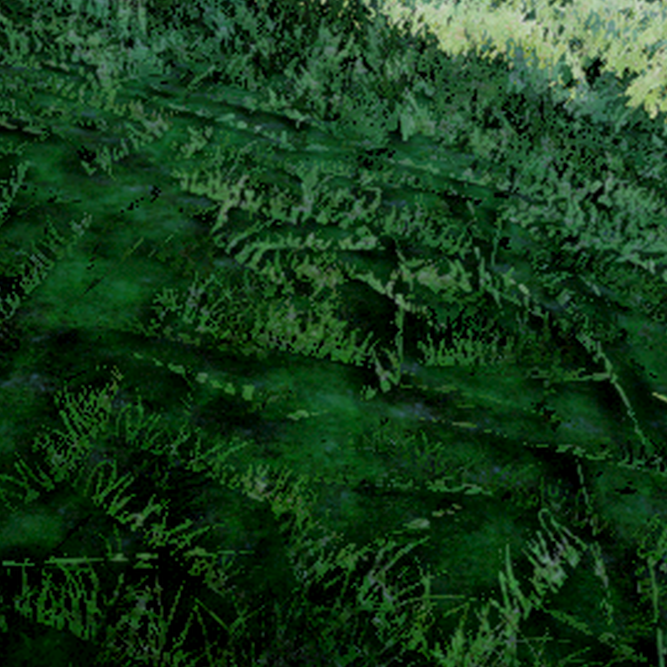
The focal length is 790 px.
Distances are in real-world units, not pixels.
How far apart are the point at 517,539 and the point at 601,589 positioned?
0.44 meters

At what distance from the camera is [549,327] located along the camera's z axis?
586 centimetres

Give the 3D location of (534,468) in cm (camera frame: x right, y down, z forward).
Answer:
(114, 75, 448)

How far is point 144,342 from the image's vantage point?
15.2 feet

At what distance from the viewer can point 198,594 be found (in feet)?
10.9

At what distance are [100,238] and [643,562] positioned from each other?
13.0ft

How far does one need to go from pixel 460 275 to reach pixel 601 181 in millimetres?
3865

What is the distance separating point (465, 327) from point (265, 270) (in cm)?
144

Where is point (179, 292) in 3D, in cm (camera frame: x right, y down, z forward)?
(-101, -27, 515)

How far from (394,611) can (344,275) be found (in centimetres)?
292

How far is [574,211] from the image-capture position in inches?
291

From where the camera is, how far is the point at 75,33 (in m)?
9.16

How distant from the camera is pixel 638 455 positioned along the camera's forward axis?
479 cm

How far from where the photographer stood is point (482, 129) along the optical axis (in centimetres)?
954

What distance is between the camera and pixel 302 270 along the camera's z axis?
5.53 metres

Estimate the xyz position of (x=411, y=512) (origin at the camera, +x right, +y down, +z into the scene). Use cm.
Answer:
(39, 89, 398)

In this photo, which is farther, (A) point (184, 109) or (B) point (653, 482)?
(A) point (184, 109)

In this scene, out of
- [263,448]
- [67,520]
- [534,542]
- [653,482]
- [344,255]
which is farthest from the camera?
[344,255]

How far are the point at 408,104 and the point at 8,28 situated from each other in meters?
4.46

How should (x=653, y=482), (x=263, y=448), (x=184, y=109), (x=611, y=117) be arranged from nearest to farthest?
(x=263, y=448)
(x=653, y=482)
(x=184, y=109)
(x=611, y=117)

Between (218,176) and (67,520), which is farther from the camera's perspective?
(218,176)

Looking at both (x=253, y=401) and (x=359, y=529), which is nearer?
(x=359, y=529)

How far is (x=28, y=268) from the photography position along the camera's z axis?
5.00 metres
